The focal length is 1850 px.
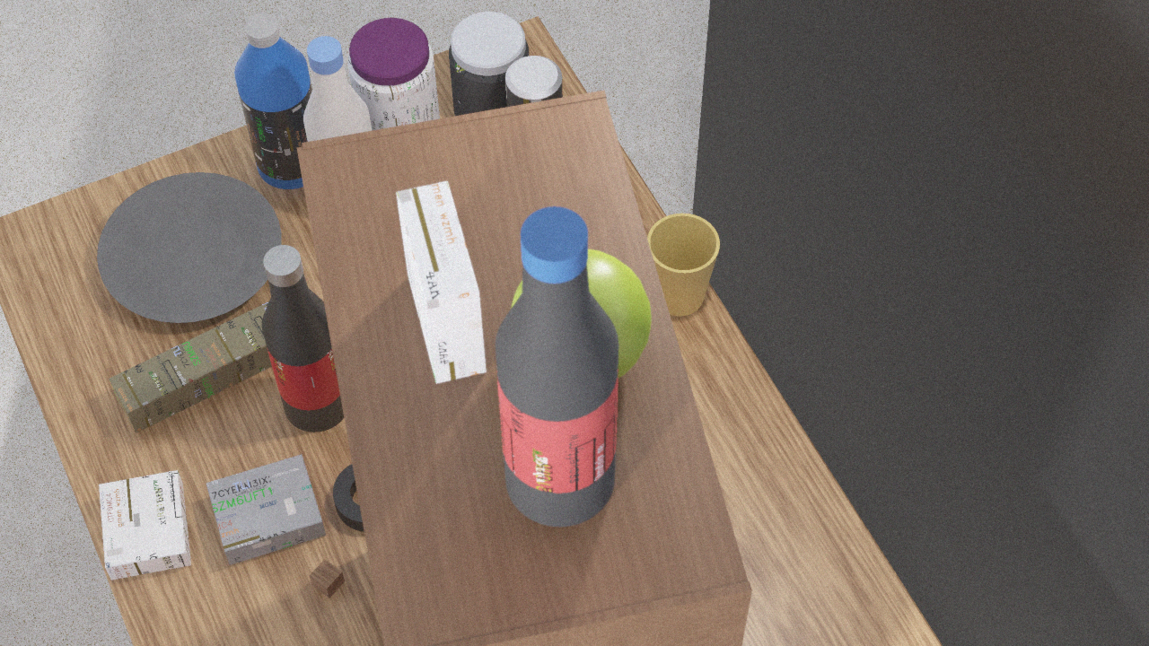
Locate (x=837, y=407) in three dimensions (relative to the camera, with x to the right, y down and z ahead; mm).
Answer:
(312, 101, 2202)

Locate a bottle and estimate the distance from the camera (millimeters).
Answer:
(557, 379), 874 millimeters

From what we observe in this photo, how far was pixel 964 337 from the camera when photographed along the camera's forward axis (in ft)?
5.919

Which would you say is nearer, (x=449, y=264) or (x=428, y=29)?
(x=449, y=264)

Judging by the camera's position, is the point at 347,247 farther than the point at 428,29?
No

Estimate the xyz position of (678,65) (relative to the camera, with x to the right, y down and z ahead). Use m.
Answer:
(0.158, -0.393, 2.823)

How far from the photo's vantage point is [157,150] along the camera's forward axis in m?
2.739

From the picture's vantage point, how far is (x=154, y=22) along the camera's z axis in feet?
9.428

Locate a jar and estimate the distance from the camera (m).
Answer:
(483, 60), 1.760 m

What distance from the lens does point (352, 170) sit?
3.701ft

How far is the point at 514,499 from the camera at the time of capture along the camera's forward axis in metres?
0.998

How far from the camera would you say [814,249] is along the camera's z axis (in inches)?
81.68

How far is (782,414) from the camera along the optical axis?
66.14 inches

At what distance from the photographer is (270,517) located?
1595mm

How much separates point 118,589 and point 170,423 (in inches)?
6.48

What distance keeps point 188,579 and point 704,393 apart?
1.597 ft

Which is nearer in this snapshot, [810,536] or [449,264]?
[449,264]

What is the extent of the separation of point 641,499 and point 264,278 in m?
0.811

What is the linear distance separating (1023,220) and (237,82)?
721 mm
